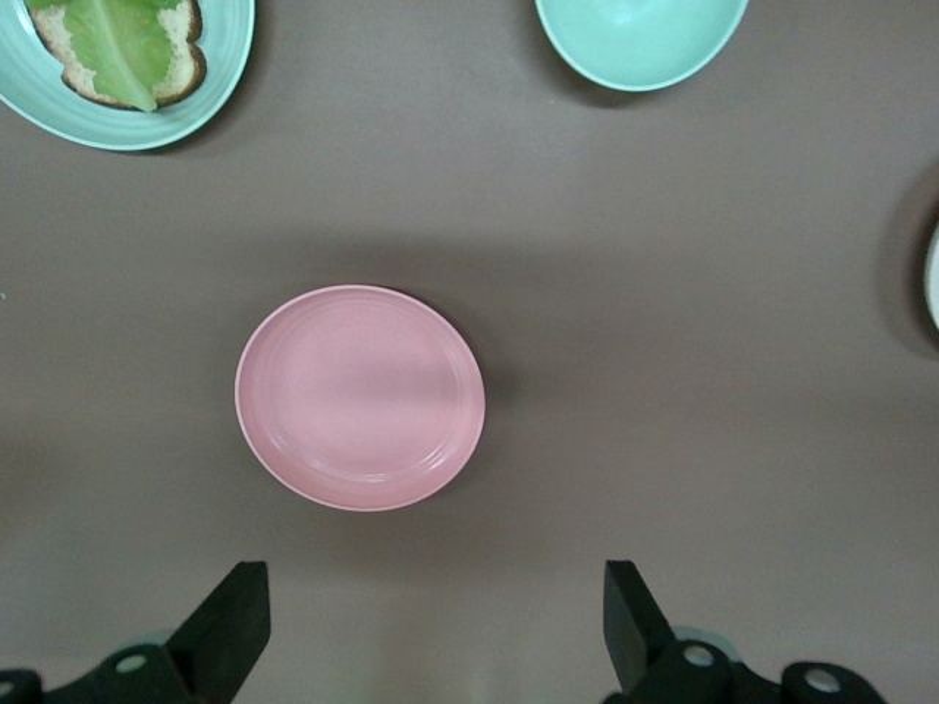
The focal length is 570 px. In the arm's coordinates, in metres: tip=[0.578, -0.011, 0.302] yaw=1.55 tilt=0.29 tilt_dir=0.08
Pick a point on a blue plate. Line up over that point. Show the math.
Blue plate: pixel (631, 44)
Where the gripper would land: (448, 294)
Error right in the image ~ 0.128 m
Error up in the image ~ 0.175 m
Image right, in the arm's axes = (cos(yaw), sin(yaw)) = (cos(1.55), sin(1.55)) = (0.021, 1.000)
Image up, in the arm's axes = (-sin(yaw), cos(yaw)) = (-1.000, 0.021)
Move = error right * image right + error up * image up = 0.128 * (0.021, 1.000) + 0.175 * (-1.000, 0.021) = (-0.172, 0.132) m
Goal = tip + move = (0.578, -0.011) + (-0.172, 0.132) = (0.406, 0.121) m
Length of the move = sqrt((-0.172)**2 + 0.132**2) = 0.217 m
Lined up before moving (within 0.02 m)? 0.217 >= 0.02, so no
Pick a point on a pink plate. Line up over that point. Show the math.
Pink plate: pixel (360, 402)
Where the gripper would land: (448, 294)
Error right in the image ~ -0.078 m
Error up in the image ~ -0.091 m
Image right, in the arm's axes = (cos(yaw), sin(yaw)) = (cos(1.55), sin(1.55)) = (0.021, 1.000)
Image up, in the arm's axes = (-sin(yaw), cos(yaw)) = (-1.000, 0.021)
Move = error right * image right + error up * image up = -0.078 * (0.021, 1.000) + (-0.091) * (-1.000, 0.021) = (0.089, -0.080) m
Goal = tip + move = (0.578, -0.011) + (0.089, -0.080) = (0.667, -0.091) m
Length of the move = sqrt(0.089**2 + (-0.080)**2) = 0.120 m
Lined up before moving (within 0.02 m)? 0.120 >= 0.02, so no
